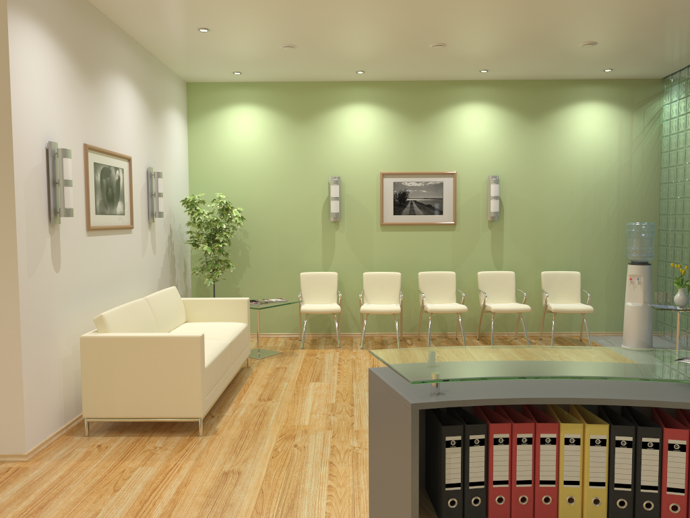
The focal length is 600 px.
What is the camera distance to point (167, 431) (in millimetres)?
4443

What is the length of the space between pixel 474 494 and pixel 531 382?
37 centimetres

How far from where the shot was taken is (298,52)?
21.0 feet

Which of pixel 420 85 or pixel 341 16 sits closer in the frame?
pixel 341 16

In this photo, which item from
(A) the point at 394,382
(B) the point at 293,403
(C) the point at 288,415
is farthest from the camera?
(B) the point at 293,403

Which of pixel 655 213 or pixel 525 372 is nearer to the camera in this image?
pixel 525 372

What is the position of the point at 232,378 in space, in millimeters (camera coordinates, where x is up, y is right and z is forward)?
(-1092, -1025, 5458)

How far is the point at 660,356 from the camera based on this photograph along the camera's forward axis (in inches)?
72.6

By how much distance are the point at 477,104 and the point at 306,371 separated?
4.12m

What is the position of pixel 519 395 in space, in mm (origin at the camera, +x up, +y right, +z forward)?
(-376, 480, 1648)

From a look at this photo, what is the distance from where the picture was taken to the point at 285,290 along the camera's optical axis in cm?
794

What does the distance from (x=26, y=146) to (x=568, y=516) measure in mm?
3825

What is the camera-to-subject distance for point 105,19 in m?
5.21

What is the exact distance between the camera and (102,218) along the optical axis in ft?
16.8

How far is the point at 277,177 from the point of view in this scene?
7.85 metres

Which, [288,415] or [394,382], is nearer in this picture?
[394,382]

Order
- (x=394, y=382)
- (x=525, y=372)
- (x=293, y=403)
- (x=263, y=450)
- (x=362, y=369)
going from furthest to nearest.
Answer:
(x=362, y=369) → (x=293, y=403) → (x=263, y=450) → (x=394, y=382) → (x=525, y=372)

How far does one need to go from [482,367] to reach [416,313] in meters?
6.27

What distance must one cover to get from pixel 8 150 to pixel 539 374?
3556mm

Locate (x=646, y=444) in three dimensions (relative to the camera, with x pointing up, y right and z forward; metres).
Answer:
(-0.51, 0.83, 1.64)

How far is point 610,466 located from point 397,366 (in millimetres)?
647

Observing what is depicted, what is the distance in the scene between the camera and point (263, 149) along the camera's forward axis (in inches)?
308

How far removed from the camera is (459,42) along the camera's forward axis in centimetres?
607
